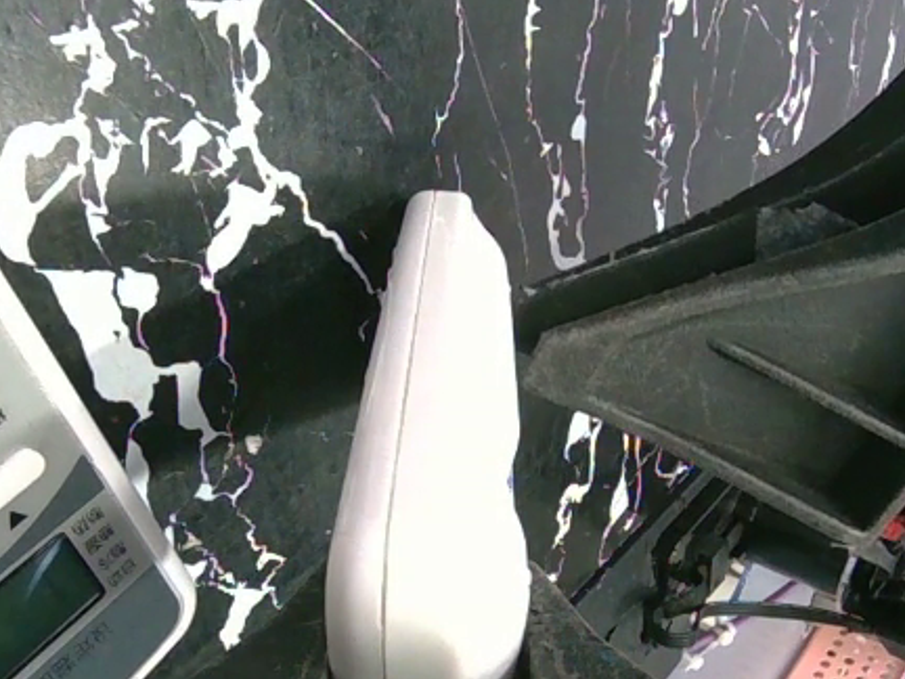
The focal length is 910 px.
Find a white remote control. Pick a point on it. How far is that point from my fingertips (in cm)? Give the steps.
Where the fingertips would meet: pixel (434, 573), depth ≈ 14.9 cm
White remote control: pixel (424, 598), depth ≈ 9.3 cm
Forward = object depth − fingertip depth = 9.3 − 14.9 = -5.6 cm
Right of the fingertips ≈ 0.0 cm
Down from the fingertips ≈ -0.4 cm
Straight-line distance = √(forward² + right² + down²) = √((-5.6)² + 0.0² + (-0.4)²) = 5.6 cm
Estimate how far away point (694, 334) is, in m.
0.169
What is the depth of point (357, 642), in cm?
9.5
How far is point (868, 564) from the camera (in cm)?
43.0
